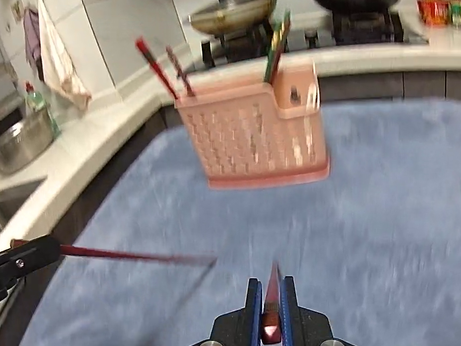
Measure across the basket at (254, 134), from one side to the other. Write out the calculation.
Actual size ≈ 16.0 cm
Edges: (244, 76), (260, 187)
Apparent size = √((260 - 244)² + (187 - 76)²) = 112 px
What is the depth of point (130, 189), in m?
0.534
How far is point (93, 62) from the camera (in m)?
0.753
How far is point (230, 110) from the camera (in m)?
0.370
